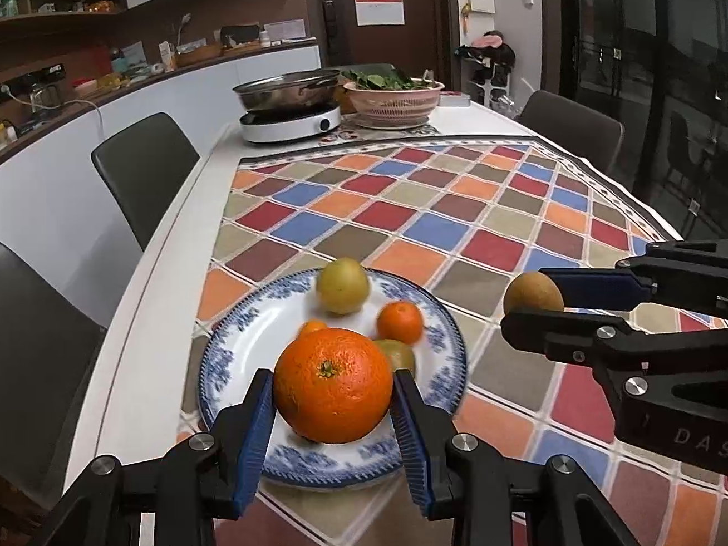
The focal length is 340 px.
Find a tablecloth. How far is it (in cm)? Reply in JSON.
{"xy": [447, 236], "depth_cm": 39.4}
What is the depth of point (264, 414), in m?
0.10
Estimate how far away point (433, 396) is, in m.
0.23
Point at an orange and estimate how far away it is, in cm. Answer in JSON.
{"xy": [334, 385], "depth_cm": 10.5}
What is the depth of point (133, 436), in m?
0.23
